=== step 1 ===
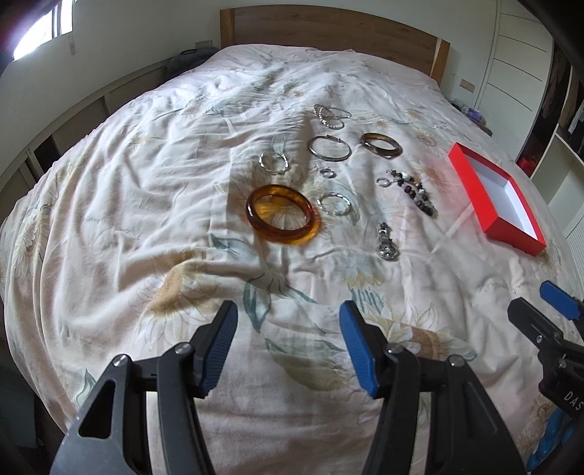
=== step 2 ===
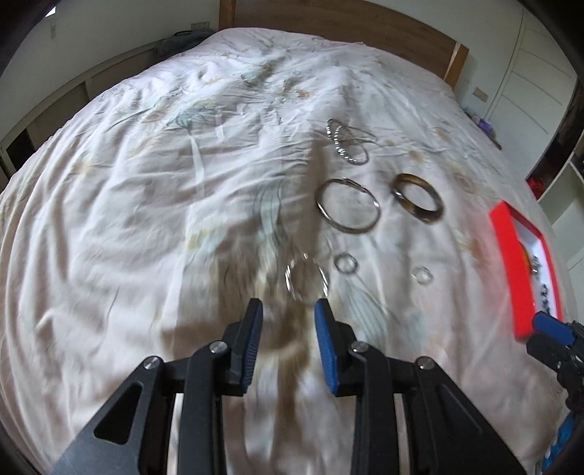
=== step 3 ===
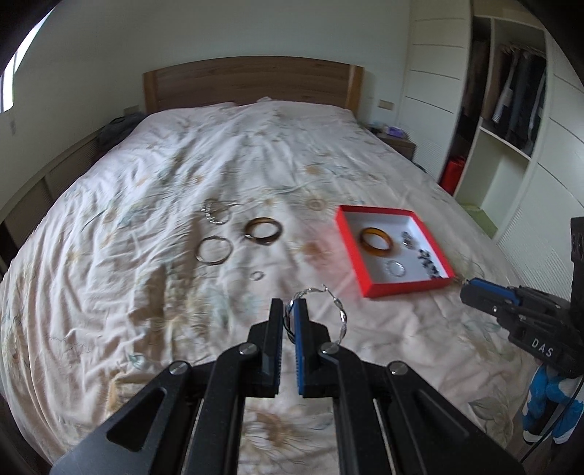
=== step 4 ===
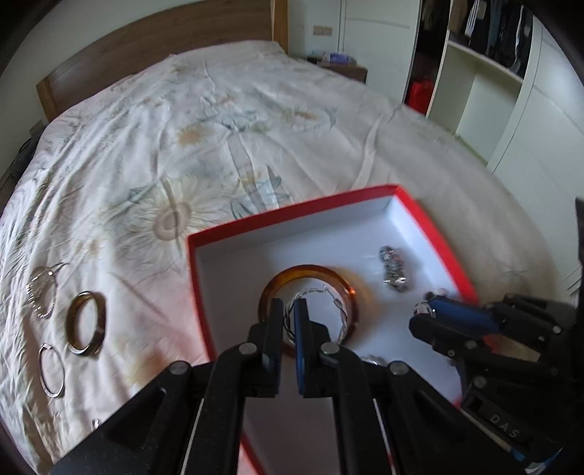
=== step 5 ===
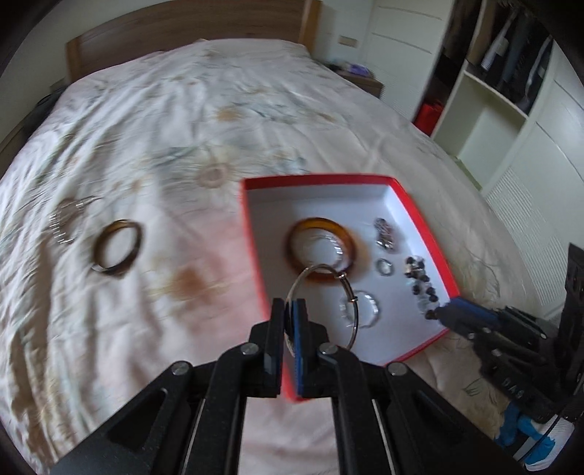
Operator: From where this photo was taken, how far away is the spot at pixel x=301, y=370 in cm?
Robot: About 7.0cm from the camera.
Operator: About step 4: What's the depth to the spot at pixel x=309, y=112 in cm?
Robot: About 36.4cm.
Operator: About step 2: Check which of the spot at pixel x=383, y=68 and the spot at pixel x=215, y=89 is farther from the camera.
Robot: The spot at pixel x=383, y=68, by depth.
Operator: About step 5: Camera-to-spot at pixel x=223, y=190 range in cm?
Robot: Roughly 26.2cm.
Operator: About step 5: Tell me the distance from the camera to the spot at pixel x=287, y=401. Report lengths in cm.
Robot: Approximately 15.4cm.
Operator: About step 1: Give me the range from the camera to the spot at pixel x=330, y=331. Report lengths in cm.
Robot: 15.4cm.
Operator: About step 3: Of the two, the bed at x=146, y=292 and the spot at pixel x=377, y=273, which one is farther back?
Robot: Probably the spot at pixel x=377, y=273.
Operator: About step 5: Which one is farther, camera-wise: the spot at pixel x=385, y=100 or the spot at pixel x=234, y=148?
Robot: The spot at pixel x=385, y=100 is further.
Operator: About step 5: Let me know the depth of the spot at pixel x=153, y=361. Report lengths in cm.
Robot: I'd estimate 15.2cm.
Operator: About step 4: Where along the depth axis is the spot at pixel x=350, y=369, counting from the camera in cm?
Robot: About 6.7cm from the camera.
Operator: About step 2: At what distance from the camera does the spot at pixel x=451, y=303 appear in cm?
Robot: The camera is 17.4cm from the spot at pixel x=451, y=303.
